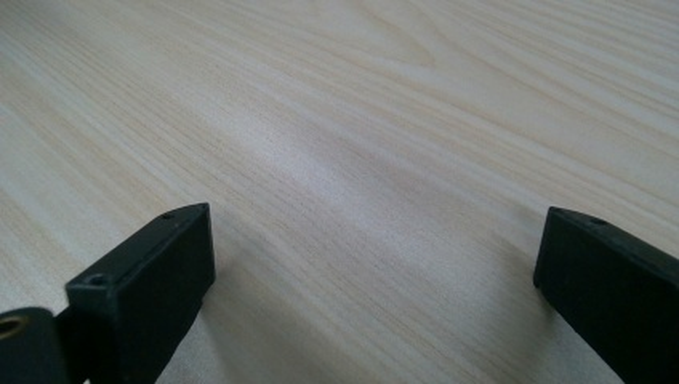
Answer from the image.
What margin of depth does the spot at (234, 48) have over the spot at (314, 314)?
4.7 centimeters.
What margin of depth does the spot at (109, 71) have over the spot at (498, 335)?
4.3 centimeters.
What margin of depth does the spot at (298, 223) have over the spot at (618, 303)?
4.3 centimeters.
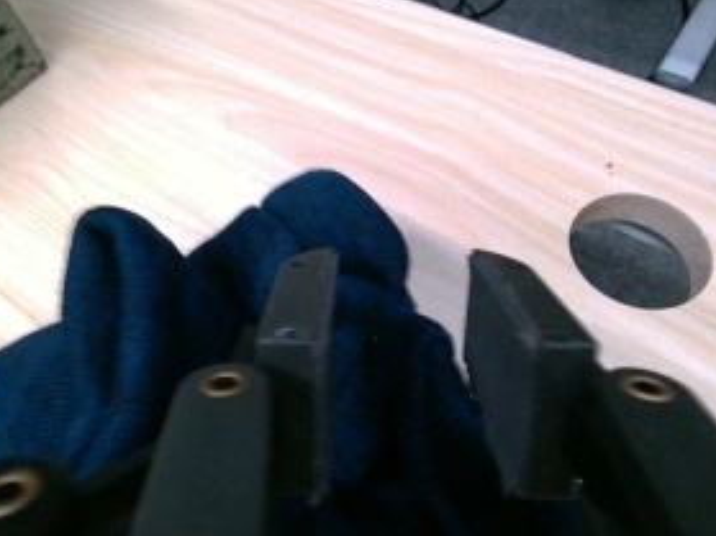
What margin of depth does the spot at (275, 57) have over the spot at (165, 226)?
4.7 centimeters.
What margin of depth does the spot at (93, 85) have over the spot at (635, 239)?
4.8 centimeters.
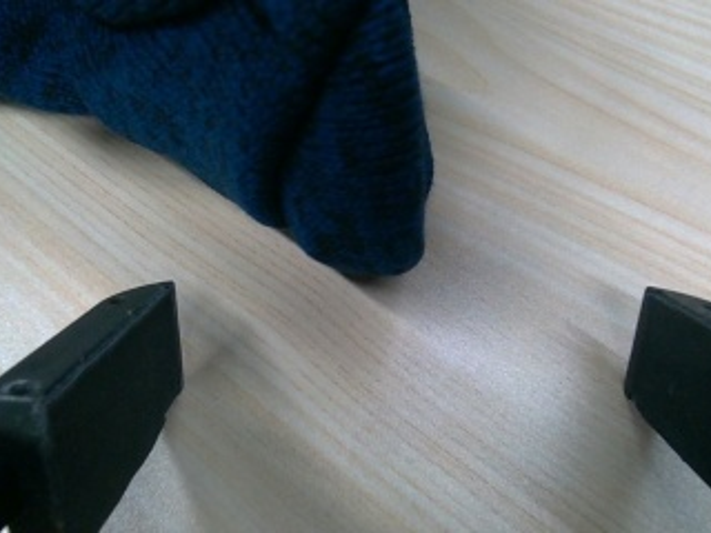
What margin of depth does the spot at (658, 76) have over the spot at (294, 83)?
6.5 centimeters.
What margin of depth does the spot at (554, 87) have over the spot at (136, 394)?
7.6 centimeters.
